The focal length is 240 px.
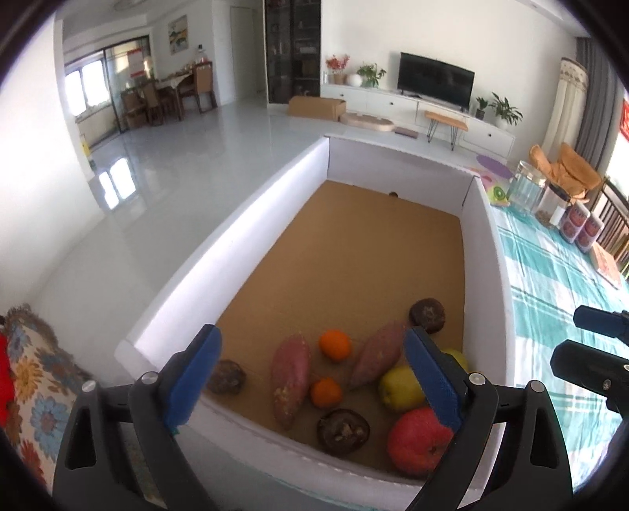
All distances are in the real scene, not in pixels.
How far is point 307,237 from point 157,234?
1288 mm

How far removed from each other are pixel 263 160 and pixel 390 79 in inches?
73.72

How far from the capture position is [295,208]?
40.4 cm

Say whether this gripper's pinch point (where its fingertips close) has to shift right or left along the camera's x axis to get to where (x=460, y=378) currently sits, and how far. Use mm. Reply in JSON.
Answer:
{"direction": "right", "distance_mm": 52}

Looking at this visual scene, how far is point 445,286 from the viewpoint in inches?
12.09

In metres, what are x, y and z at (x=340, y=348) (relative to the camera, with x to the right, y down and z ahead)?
(0.029, 0.088, 0.230)

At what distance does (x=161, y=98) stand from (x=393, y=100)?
3.425 metres

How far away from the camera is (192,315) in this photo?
0.766 ft

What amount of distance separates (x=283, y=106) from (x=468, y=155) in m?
2.434

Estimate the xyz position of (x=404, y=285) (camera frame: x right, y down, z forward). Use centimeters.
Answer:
(12.5, 3.4, 31.1)

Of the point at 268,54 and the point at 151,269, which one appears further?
the point at 268,54

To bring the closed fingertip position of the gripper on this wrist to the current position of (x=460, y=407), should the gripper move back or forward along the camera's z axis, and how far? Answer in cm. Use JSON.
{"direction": "back", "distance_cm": 7.5}

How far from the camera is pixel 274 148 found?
1952 millimetres

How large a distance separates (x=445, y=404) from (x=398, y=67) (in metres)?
3.099

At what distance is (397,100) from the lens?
2159 millimetres

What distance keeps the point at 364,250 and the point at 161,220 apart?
146.9 cm

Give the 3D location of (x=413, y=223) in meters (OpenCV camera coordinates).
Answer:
(0.179, -0.065, 0.398)

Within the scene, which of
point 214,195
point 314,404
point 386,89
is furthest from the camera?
point 386,89

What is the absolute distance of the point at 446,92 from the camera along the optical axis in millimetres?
1915

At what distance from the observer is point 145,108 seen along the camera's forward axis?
9.416 ft

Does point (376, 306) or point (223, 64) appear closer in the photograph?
point (376, 306)

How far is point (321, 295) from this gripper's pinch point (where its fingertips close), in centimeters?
17.3

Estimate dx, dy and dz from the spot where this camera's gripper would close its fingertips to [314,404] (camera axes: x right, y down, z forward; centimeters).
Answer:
(0.3, 10.0, 6.9)

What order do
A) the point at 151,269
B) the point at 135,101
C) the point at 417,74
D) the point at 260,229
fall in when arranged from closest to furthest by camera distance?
the point at 260,229, the point at 151,269, the point at 417,74, the point at 135,101

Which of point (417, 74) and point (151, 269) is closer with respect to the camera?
point (151, 269)

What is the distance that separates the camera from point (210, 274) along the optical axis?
25.4 cm

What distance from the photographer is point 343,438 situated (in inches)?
6.30
